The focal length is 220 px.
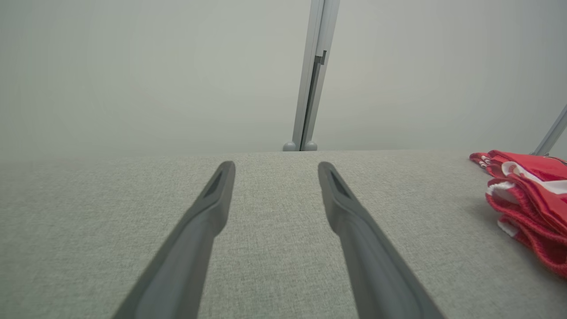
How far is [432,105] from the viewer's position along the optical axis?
0.699 metres

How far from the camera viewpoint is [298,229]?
20.6 centimetres

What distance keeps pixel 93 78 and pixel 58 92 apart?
9.6cm

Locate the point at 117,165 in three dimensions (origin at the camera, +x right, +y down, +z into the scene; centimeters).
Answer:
(-22.4, 1.8, 29.1)

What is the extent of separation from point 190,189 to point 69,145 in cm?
56.0

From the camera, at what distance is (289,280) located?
16.2 centimetres

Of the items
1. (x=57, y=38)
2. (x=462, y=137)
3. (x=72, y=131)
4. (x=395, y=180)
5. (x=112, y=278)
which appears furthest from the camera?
(x=462, y=137)

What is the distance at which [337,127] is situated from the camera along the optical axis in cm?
68.4

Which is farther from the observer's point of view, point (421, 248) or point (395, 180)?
point (395, 180)

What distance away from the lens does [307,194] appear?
10.03 inches

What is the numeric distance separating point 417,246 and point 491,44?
2.550 ft

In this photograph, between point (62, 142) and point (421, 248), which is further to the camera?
point (62, 142)

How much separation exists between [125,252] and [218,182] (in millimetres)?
150

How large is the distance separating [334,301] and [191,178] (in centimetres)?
20.6

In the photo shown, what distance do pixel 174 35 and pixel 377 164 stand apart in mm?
504

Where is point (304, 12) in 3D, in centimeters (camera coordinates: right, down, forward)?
(5.1, -32.9, 50.4)

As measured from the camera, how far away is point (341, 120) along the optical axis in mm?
673

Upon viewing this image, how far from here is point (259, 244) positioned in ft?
0.618

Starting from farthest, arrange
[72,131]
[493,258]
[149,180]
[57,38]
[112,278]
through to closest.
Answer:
[72,131]
[57,38]
[149,180]
[493,258]
[112,278]

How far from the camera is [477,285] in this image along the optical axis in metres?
0.168

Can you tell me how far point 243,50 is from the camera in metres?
0.523

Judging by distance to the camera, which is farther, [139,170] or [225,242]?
[139,170]

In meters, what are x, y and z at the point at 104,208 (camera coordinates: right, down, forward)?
(-0.179, 0.057, 0.213)
